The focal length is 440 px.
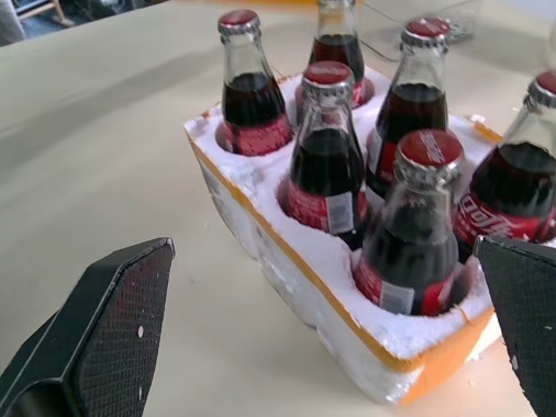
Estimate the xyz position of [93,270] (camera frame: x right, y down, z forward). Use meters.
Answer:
(-0.032, 0.011, 0.074)

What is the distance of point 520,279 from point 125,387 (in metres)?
0.077

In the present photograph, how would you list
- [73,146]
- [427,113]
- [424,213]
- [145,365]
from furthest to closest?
[73,146], [427,113], [424,213], [145,365]

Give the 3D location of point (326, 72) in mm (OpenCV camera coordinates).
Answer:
(26, -72, 236)

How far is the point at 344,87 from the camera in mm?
231

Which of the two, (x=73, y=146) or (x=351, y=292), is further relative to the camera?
(x=73, y=146)

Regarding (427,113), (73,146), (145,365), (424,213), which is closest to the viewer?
(145,365)

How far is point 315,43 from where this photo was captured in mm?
339

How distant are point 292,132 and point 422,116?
10.1cm

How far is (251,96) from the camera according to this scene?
303 mm

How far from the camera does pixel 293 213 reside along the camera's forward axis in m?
0.278

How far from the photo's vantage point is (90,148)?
1.611ft

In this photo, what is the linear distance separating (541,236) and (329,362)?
150 millimetres

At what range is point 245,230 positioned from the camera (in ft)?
1.053

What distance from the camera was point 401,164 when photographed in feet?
0.626

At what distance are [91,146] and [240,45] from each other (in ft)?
0.923

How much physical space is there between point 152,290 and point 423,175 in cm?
13.6

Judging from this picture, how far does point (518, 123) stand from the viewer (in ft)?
0.740

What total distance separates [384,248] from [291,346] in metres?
0.125

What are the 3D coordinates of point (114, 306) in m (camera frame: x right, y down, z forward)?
(-0.026, 0.016, 0.067)

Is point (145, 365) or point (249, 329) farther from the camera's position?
point (249, 329)

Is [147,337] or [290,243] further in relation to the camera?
[290,243]

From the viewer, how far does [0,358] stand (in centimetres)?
31.6
